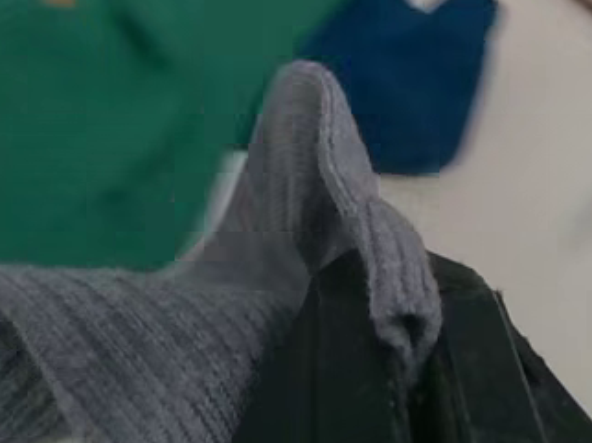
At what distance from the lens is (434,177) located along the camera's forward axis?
0.816ft

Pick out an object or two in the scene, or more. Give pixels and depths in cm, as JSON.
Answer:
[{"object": "grey sock", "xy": [103, 370], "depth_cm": 7.2}]

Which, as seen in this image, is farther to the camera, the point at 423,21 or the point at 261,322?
the point at 423,21

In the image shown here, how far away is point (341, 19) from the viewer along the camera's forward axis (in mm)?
269

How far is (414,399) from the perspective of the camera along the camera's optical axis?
0.067 metres

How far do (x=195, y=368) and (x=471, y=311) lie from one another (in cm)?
2.8

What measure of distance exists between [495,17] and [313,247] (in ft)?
0.650

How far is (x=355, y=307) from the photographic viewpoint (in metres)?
0.069

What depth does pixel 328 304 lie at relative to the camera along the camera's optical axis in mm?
69

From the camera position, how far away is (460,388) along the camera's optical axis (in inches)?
2.46

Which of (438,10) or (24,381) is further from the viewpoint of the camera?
(438,10)

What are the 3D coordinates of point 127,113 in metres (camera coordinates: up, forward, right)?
(0.033, 0.221, -0.051)

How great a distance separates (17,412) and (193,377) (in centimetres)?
2.5

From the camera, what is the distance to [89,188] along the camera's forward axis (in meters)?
0.210

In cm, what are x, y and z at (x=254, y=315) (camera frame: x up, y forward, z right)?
(-1.1, 8.3, -0.5)

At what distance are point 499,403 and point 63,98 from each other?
18.3cm

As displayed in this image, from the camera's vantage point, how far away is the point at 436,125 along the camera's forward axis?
0.244 metres
